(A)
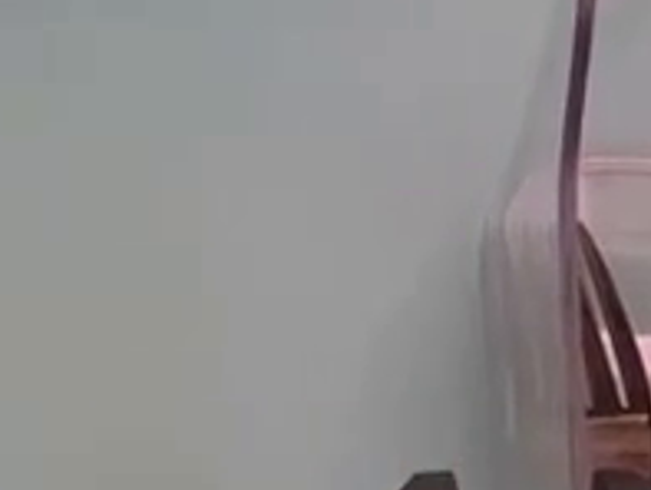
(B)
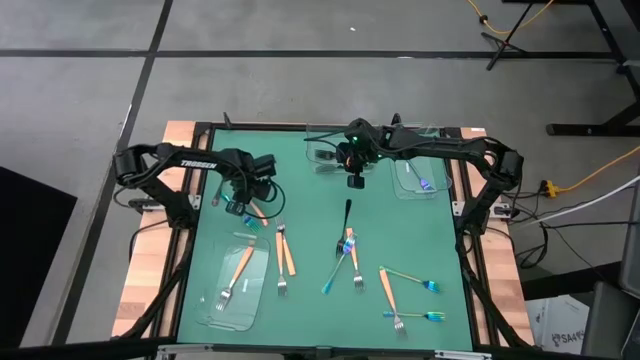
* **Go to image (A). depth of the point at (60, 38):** 24.9cm.
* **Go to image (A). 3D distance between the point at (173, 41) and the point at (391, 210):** 6.2cm.
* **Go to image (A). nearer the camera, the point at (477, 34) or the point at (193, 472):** The point at (193, 472).
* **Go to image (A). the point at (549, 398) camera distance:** 22.6cm.
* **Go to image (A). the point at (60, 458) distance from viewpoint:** 21.6cm.
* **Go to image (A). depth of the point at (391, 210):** 24.0cm.
